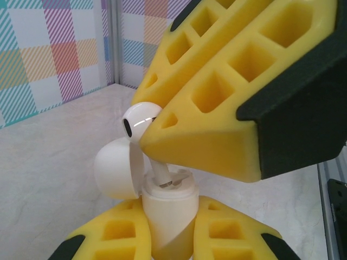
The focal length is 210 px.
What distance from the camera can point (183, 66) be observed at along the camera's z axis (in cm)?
6.8

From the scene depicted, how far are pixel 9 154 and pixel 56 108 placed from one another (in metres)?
0.22

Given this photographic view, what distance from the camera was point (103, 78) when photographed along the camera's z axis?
32.89 inches

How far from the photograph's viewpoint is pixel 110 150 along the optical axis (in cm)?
6.9

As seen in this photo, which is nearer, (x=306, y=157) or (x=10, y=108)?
(x=306, y=157)

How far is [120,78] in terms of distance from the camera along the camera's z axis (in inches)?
34.31

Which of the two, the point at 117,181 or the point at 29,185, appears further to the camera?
the point at 29,185

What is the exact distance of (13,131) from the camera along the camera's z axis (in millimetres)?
511

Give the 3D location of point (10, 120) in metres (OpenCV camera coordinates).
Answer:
(-0.426, -0.026, 0.561)

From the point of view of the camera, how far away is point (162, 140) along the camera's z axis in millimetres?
62

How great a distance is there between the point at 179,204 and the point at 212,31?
0.05 metres

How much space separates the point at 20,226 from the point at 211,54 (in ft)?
1.24

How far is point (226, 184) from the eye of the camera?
1.386 ft

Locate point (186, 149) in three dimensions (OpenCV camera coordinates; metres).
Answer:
(0.005, 0.005, 0.061)

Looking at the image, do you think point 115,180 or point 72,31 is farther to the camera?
point 72,31

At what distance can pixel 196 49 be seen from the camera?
0.215ft

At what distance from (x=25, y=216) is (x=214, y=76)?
15.20 inches
